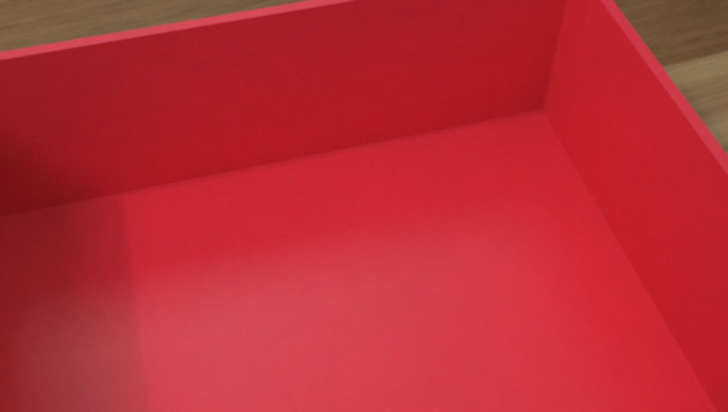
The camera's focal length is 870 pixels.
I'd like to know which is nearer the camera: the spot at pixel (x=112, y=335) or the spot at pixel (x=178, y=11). The spot at pixel (x=112, y=335)
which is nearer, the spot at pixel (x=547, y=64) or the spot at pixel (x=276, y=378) The spot at pixel (x=276, y=378)
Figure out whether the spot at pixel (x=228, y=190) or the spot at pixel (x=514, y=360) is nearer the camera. The spot at pixel (x=514, y=360)
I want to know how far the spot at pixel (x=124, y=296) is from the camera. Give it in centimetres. 33.0 centimetres
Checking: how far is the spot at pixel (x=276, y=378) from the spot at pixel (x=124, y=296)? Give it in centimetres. 6.9 centimetres
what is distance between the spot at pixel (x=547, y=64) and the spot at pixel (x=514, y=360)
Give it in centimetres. 13.4 centimetres
